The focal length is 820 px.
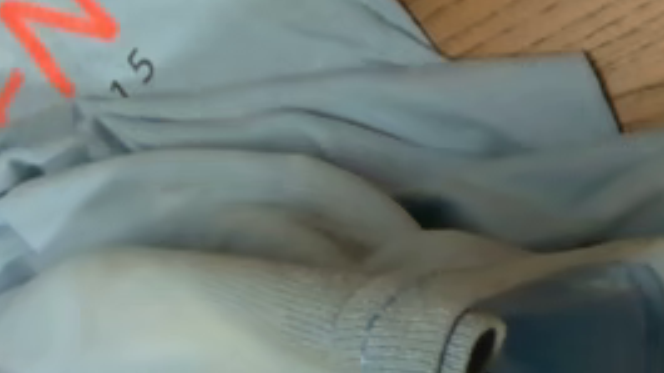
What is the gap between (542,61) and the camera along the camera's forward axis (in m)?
0.267

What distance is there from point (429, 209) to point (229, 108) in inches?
3.74

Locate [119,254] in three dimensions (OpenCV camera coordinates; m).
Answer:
(-0.076, 0.024, 0.310)

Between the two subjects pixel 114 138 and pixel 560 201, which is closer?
pixel 560 201

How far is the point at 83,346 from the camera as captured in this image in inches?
12.91

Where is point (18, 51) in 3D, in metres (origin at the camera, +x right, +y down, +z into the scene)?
(-0.138, -0.061, 0.378)

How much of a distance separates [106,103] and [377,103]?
124mm

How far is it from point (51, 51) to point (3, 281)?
9.9cm

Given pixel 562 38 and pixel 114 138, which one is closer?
pixel 562 38

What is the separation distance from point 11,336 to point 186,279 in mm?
109

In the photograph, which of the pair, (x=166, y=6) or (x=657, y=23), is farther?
(x=166, y=6)

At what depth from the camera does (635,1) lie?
251 mm

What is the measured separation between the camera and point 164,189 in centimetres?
31.4

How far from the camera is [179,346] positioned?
0.301 meters

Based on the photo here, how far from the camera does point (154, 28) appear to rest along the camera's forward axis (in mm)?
341

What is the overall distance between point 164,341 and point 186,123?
0.281ft

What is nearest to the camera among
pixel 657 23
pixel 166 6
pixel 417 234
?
pixel 657 23

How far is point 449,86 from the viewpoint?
0.932 feet

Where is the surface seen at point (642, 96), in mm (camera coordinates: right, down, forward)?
(102, -29, 255)

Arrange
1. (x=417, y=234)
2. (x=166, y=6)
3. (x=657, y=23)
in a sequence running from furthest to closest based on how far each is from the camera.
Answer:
1. (x=166, y=6)
2. (x=417, y=234)
3. (x=657, y=23)

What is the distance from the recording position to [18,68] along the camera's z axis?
379 millimetres

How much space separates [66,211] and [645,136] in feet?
0.717

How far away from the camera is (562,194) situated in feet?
0.841
